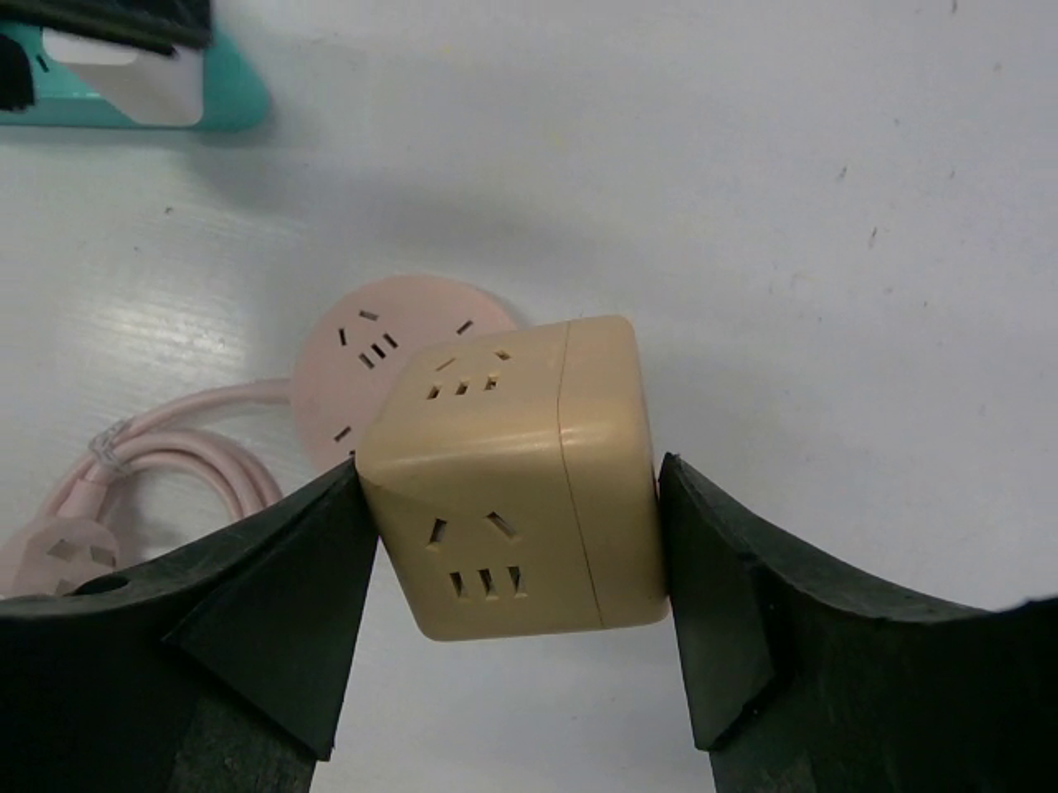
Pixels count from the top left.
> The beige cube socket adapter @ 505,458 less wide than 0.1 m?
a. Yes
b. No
a
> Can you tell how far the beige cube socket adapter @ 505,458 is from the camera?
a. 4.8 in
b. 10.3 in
a
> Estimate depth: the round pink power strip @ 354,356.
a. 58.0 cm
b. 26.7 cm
b
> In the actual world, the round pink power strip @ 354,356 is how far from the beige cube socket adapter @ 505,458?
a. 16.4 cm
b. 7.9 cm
a
